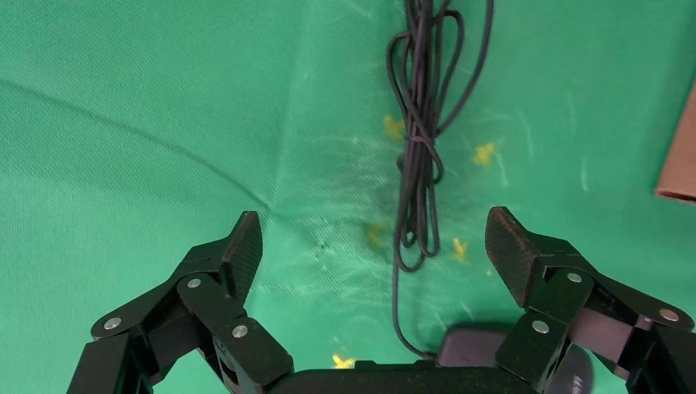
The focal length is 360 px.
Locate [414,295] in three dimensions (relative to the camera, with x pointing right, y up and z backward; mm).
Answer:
(38, -57, -216)

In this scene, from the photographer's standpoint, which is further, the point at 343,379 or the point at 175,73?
the point at 175,73

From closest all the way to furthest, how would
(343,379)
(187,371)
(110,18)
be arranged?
1. (343,379)
2. (110,18)
3. (187,371)

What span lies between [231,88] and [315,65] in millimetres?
42

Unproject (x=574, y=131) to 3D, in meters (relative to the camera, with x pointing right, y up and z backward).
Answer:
(0.133, 0.041, -0.211)

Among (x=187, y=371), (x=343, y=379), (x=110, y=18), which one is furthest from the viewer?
(x=187, y=371)

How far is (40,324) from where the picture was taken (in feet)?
0.585

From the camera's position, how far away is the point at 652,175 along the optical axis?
0.229 m

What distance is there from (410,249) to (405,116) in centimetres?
7.5

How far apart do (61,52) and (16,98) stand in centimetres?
2.8

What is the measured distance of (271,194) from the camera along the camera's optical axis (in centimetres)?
18.6

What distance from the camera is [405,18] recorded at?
0.179m

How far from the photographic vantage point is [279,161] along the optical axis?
0.183m

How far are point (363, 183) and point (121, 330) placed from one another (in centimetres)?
13.2

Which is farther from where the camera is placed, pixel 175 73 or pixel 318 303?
pixel 318 303

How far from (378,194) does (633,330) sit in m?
0.126

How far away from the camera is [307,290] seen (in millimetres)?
202

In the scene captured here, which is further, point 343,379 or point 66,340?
point 66,340

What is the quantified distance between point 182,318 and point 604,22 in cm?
25.2

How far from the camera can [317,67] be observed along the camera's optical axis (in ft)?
0.578

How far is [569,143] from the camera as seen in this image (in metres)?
0.212

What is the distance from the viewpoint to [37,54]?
15.3 cm

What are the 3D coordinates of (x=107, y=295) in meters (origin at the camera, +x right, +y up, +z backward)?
(-0.124, -0.049, -0.182)
